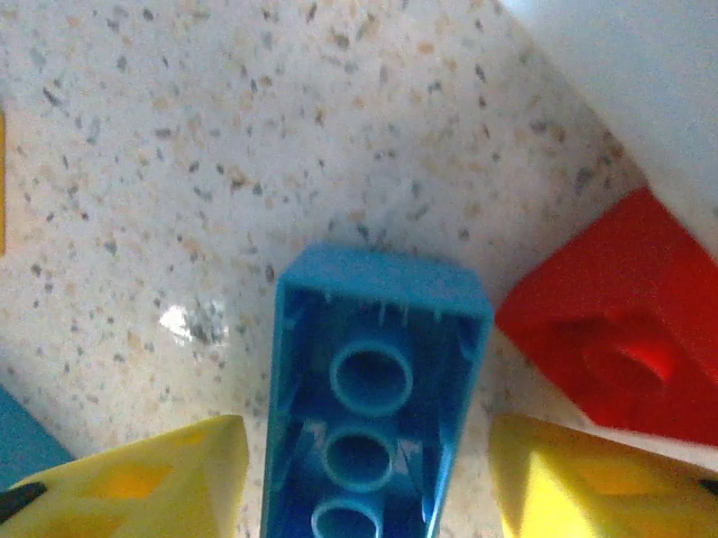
> With pixel x increasing to the right, is the image centre's x minus the red brick at (611, 336)'s x-coordinate positive or negative?
Negative
> Suppose the red brick at (611, 336) is to be moved into the upturned blue brick at (370, 381)'s column of the photo. Is the needed shift toward the left?
Yes
